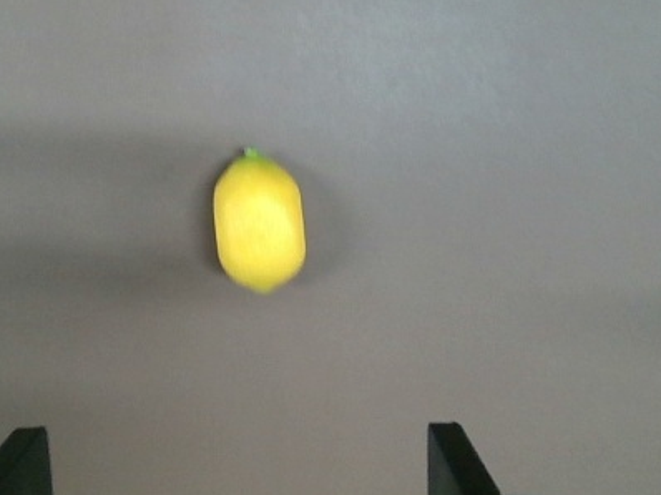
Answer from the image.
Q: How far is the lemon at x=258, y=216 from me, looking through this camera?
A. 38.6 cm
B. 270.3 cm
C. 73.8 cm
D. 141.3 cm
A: A. 38.6 cm
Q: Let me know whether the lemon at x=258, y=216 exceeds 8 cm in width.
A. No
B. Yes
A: A. No
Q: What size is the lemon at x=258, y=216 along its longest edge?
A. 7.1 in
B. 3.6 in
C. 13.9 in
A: B. 3.6 in
